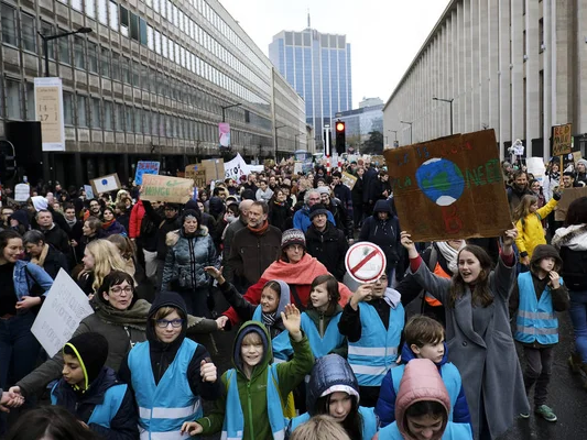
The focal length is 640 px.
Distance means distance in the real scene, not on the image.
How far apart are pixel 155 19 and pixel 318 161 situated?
68.1 ft

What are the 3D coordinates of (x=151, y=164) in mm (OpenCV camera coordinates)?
(-3957, -1550, 17965)

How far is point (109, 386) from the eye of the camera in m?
3.56

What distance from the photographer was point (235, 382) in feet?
12.3

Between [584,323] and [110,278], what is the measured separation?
175 inches

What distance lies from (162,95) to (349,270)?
52.4m

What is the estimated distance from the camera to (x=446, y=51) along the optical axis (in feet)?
254

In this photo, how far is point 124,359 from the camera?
12.5 ft

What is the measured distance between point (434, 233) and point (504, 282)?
60cm

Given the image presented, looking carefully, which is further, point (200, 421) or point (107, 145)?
point (107, 145)

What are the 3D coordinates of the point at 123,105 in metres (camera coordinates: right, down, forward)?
(-11.92, -8.09, 45.35)

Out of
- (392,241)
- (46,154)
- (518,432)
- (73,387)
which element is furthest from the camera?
(46,154)

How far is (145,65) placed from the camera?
165 ft

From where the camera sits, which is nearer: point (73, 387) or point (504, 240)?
point (73, 387)

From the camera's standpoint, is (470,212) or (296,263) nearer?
(470,212)

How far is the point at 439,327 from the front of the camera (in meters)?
3.71

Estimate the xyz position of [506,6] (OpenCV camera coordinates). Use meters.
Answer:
(16.88, -17.01, 50.70)

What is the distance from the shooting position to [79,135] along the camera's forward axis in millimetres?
37983

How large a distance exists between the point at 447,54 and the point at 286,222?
7053 cm

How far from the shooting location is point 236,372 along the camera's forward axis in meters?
3.77

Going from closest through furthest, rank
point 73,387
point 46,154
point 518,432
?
1. point 73,387
2. point 518,432
3. point 46,154

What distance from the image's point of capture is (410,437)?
9.55 feet

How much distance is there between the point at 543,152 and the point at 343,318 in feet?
127
